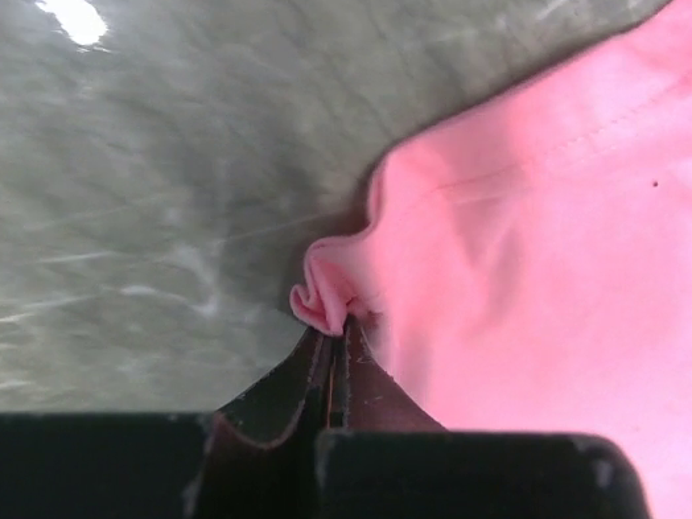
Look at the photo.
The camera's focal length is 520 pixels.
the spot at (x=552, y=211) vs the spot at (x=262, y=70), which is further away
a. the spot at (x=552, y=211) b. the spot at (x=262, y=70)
a
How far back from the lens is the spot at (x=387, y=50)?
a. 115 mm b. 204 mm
a
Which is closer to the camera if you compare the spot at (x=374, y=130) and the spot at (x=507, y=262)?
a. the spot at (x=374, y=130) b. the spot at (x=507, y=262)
a
